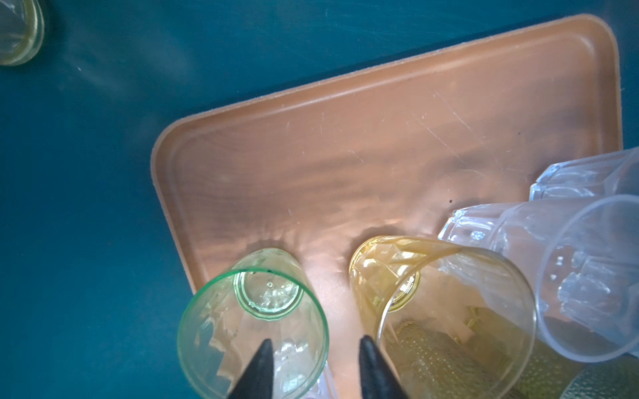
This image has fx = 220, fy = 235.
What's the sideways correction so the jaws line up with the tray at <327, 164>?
1.2 centimeters right.
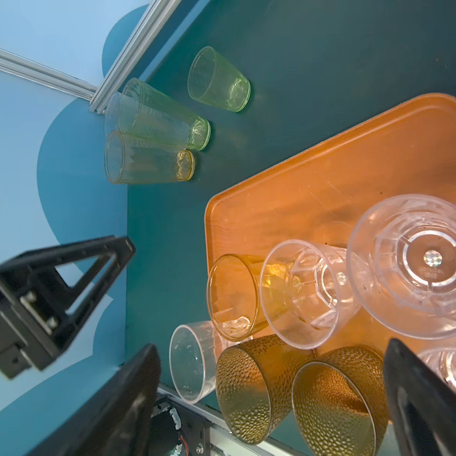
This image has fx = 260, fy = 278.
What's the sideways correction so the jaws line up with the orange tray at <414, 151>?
14.8 centimeters right.
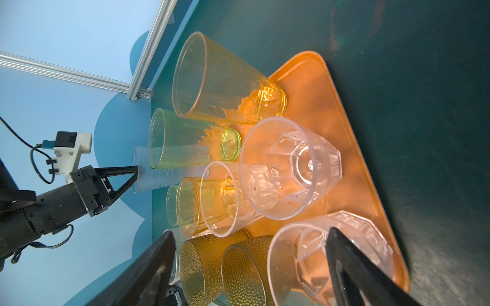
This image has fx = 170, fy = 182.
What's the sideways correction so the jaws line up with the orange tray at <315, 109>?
9.2 centimeters right.
